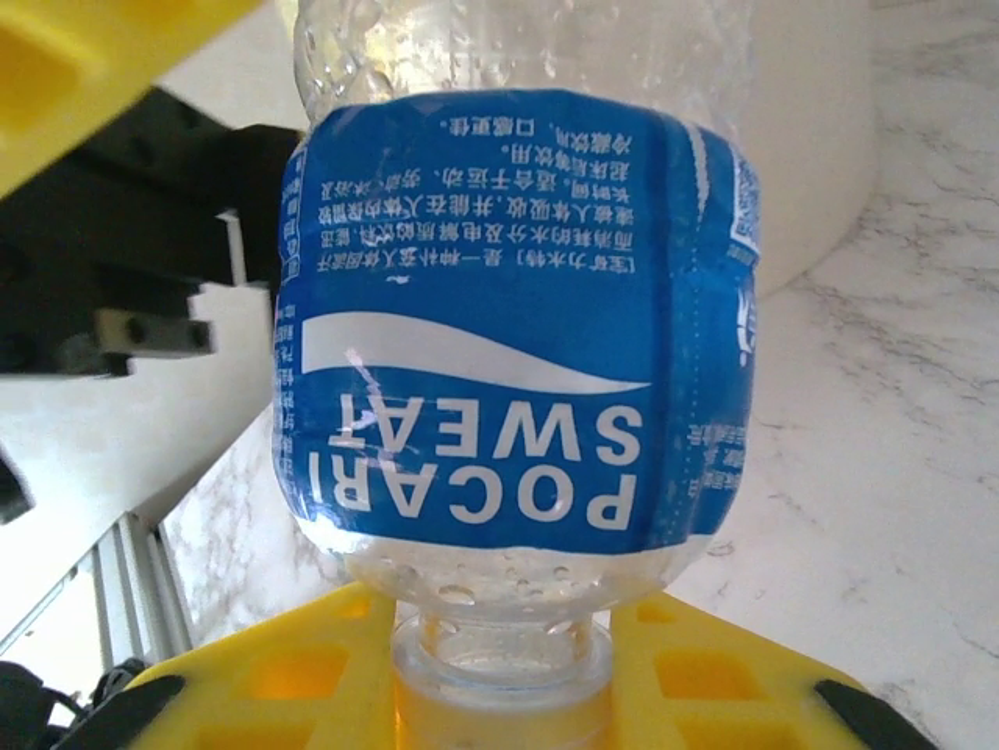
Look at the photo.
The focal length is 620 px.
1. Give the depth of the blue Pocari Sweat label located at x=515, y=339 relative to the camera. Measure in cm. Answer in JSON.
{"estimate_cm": 5.8}
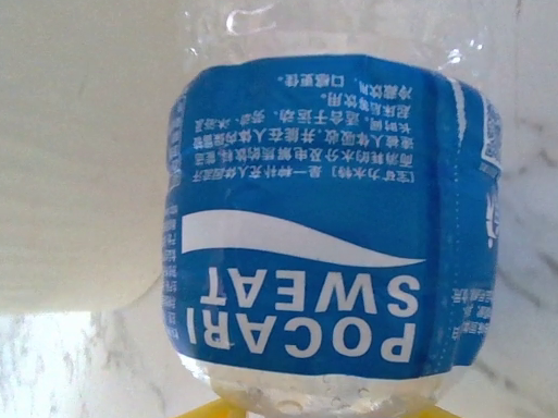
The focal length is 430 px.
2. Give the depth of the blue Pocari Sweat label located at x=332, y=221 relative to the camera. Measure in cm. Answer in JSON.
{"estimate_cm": 5.9}
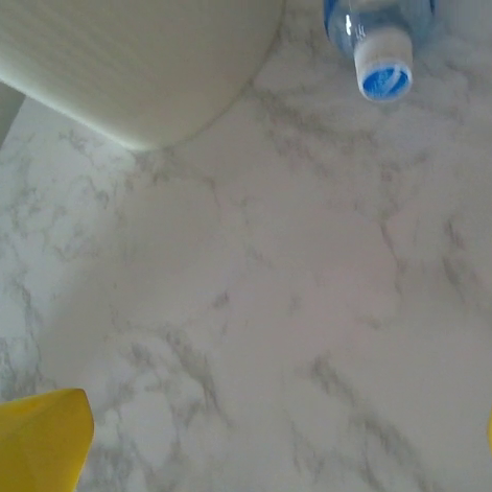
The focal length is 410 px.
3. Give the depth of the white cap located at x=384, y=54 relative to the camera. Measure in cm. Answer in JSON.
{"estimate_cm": 21.3}
